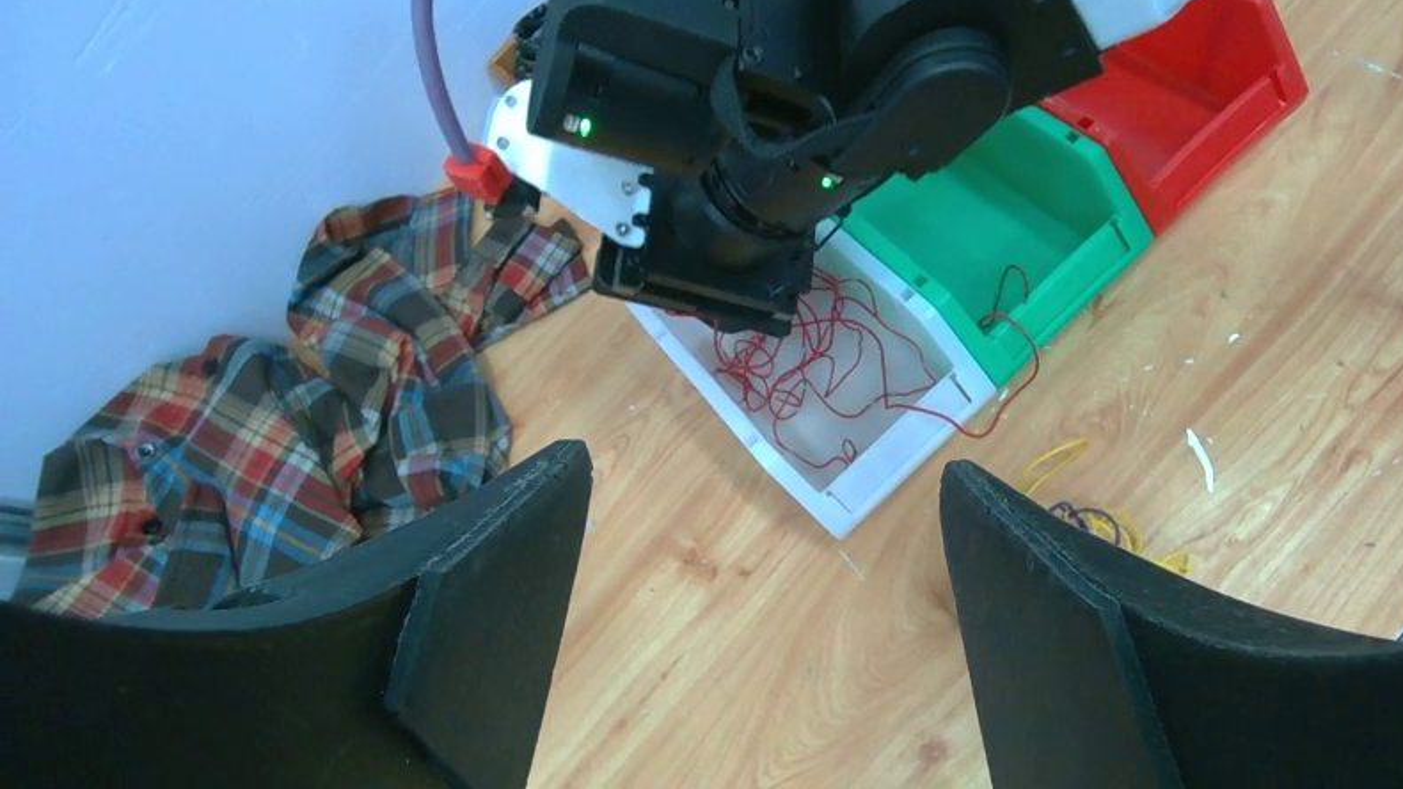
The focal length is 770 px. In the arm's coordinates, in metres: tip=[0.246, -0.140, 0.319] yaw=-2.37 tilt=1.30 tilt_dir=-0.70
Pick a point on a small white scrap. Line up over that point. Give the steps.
Small white scrap: pixel (1199, 452)
Going straight down, the gripper lands at: (959, 623)
Error right in the picture ≈ 0.132 m
Error up in the picture ≈ 0.084 m
Picture right, in the arm's axes = (cos(yaw), sin(yaw)) = (cos(-2.37), sin(-2.37)) = (-0.717, -0.697)
Picture up, in the arm's axes = (-sin(yaw), cos(yaw)) = (0.697, -0.717)
Move = error right · picture right + error up · picture up = 0.132 · (-0.717, -0.697) + 0.084 · (0.697, -0.717) = (-0.036, -0.152) m
New position = tip + move = (0.246, -0.140) + (-0.036, -0.152) = (0.210, -0.292) m
Distance to move = √((-0.036)² + (-0.152)²) = 0.156 m
Already lined up (within 0.02 m)? 0.156 ≥ 0.02, so no
